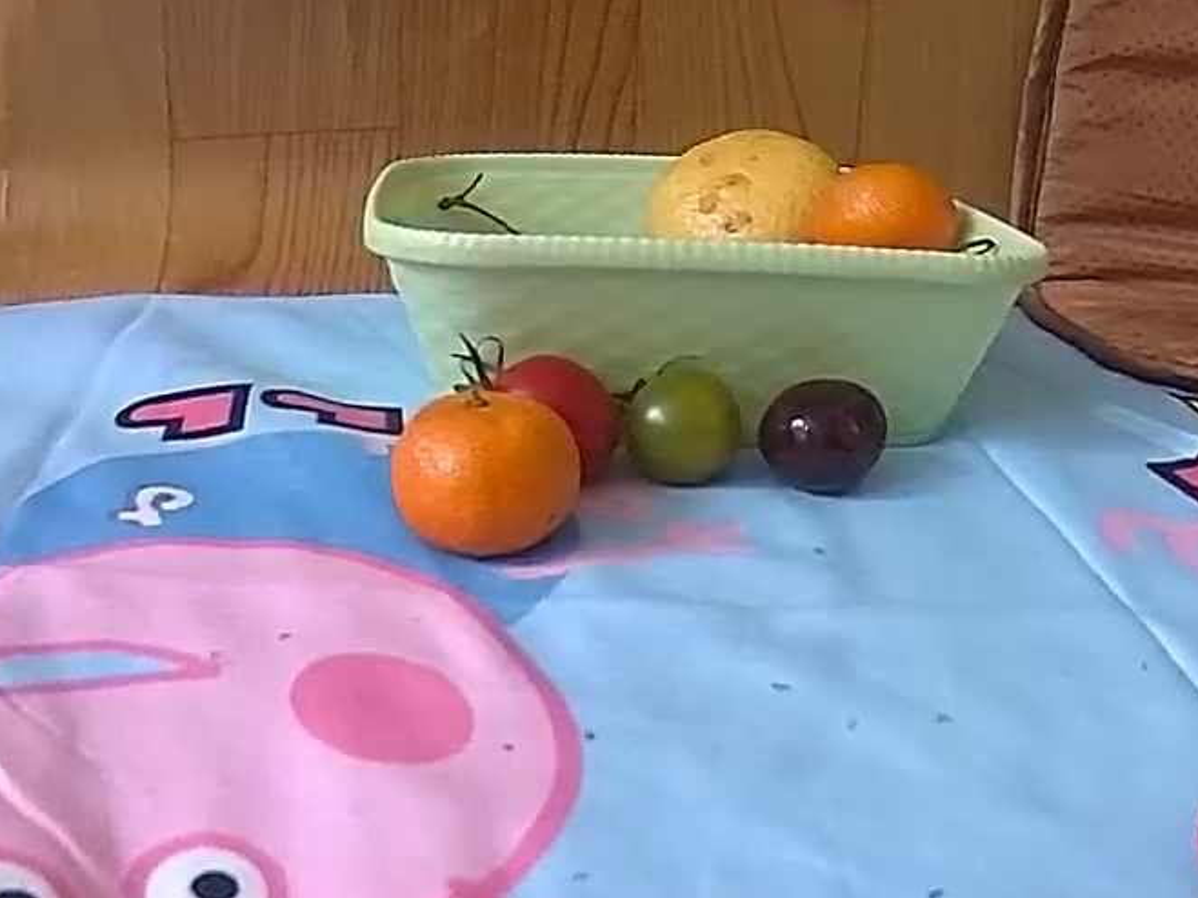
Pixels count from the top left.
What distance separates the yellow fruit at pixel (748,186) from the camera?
approx. 39.7 cm
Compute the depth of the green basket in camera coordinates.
approx. 29.4 cm
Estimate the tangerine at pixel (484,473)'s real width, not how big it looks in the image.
approx. 3.8 cm
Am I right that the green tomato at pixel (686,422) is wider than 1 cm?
yes
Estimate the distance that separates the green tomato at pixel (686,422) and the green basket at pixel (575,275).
approx. 4.2 cm
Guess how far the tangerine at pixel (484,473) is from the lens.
approx. 26.0 cm
